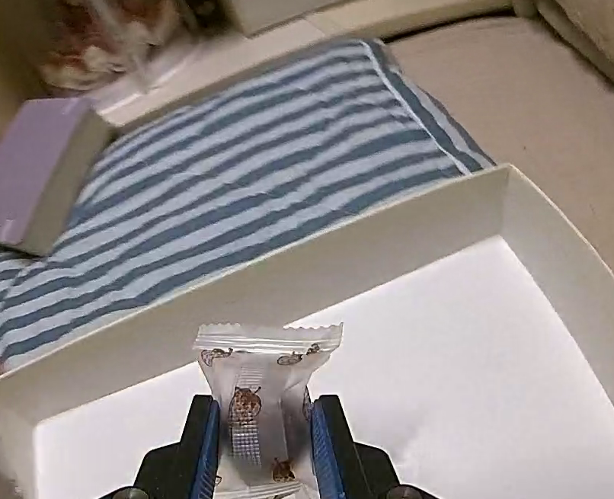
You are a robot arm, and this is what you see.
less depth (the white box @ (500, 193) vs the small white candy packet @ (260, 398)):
the small white candy packet
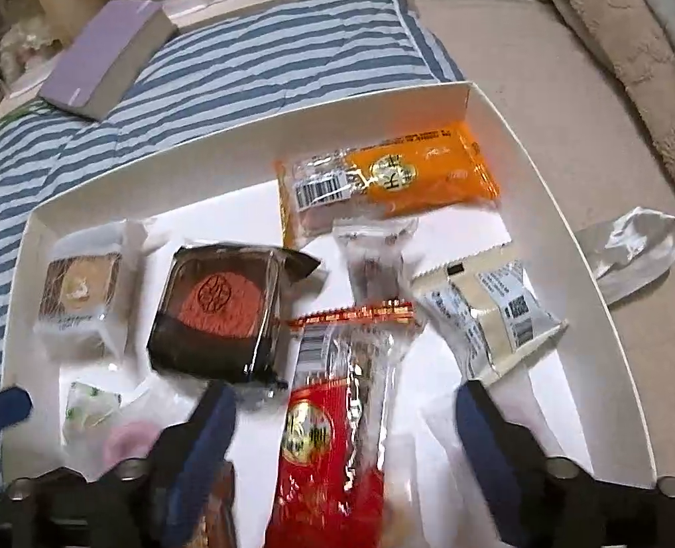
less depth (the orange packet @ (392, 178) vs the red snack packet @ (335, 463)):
the red snack packet
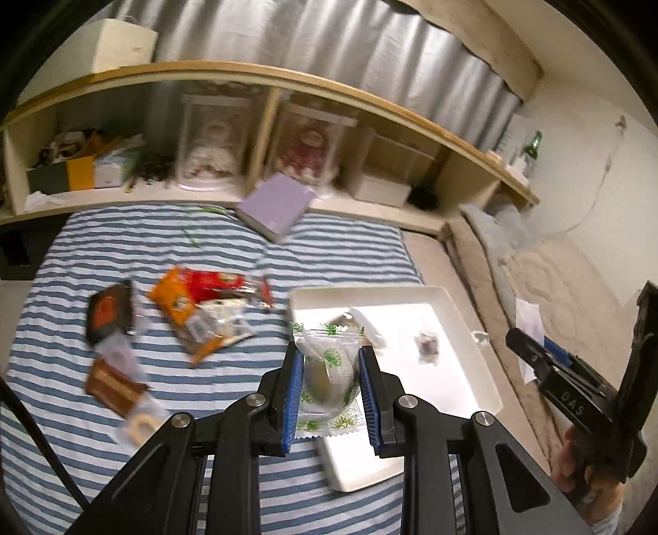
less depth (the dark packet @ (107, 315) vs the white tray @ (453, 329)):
the dark packet
